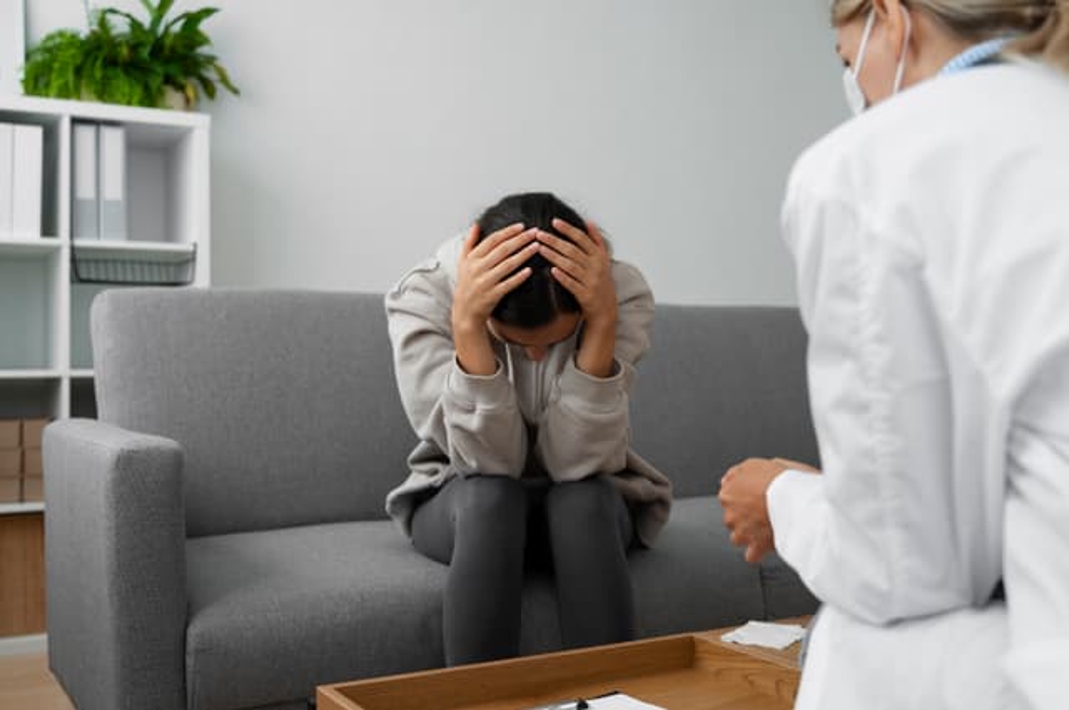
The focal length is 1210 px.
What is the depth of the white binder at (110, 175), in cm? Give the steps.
Opposite edges: (111, 125), (113, 240)
True size ≈ 28.1 cm
Size in the image = √((113 - 111)² + (240 - 125)²) = 115 px
Distance = focal length × true size / size in the image = 1210 × 28.1 / 115 = 295.7 cm
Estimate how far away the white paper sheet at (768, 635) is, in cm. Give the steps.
Opposite edges: (726, 632), (802, 639)
True size ≈ 9.8 cm
Size in the image = √((802 - 726)² + (639 - 632)²) = 76 px
Distance = focal length × true size / size in the image = 1210 × 9.8 / 76 = 156.0 cm
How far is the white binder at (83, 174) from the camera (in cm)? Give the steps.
Opposite edges: (85, 123), (84, 238)
True size ≈ 28.0 cm
Size in the image = √((85 - 84)² + (238 - 123)²) = 115 px
Distance = focal length × true size / size in the image = 1210 × 28.0 / 115 = 294.6 cm
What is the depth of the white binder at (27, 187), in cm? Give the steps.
Opposite edges: (29, 124), (27, 238)
True size ≈ 26.6 cm
Size in the image = √((29 - 27)² + (238 - 124)²) = 114 px
Distance = focal length × true size / size in the image = 1210 × 26.6 / 114 = 282.3 cm
